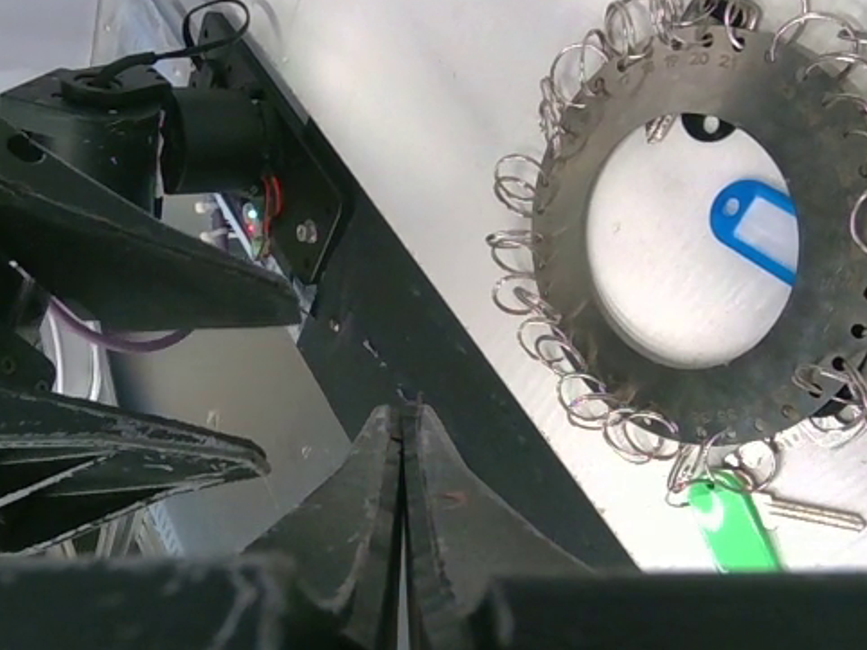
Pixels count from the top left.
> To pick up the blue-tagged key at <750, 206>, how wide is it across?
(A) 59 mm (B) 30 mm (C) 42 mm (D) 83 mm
B
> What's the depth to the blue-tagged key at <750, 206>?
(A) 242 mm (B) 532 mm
A
